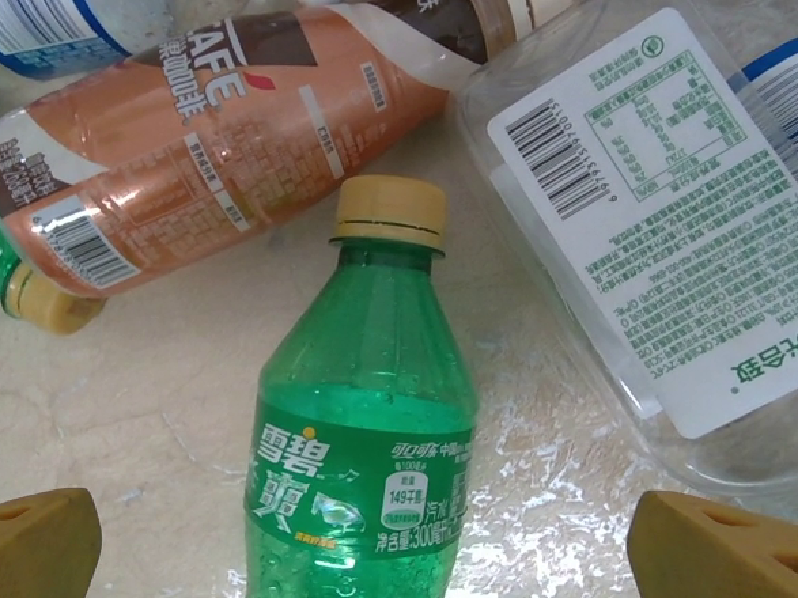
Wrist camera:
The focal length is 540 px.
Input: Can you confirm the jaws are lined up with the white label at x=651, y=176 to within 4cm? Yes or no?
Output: no
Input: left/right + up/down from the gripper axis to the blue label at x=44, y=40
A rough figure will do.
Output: 10cm left and 8cm up.
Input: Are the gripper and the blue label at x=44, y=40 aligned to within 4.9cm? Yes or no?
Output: no
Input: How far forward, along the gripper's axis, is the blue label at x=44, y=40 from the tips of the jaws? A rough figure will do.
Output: Approx. 11cm.
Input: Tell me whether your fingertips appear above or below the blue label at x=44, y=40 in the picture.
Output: Below.
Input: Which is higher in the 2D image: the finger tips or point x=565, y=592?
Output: The finger tips.
